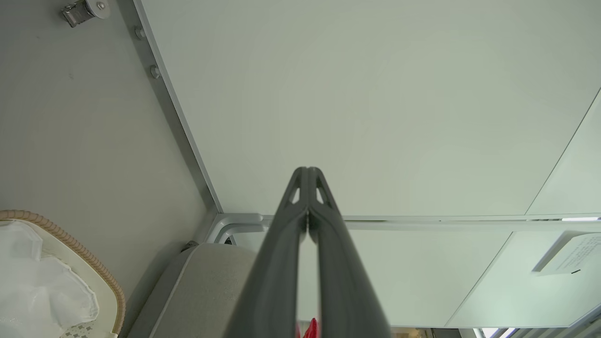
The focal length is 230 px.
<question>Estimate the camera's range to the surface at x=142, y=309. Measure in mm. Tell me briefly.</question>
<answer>Seen from the camera, the surface at x=142, y=309 lies at a depth of 541 mm.</answer>
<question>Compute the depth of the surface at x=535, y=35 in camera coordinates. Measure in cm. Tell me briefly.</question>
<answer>From the viewpoint of this photo, the surface at x=535, y=35 is 45.4 cm away.</answer>
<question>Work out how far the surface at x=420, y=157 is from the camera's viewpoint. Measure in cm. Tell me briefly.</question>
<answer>The z-distance from the camera to the surface at x=420, y=157 is 67.5 cm.</answer>
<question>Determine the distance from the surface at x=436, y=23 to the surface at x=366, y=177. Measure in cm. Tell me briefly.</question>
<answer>Straight-line distance, the surface at x=436, y=23 to the surface at x=366, y=177: 43.8 cm.</answer>
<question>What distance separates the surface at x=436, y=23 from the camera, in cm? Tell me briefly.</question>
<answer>Measured from the camera, the surface at x=436, y=23 is 46.4 cm away.</answer>
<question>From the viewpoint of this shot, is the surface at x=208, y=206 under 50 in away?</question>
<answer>Yes</answer>
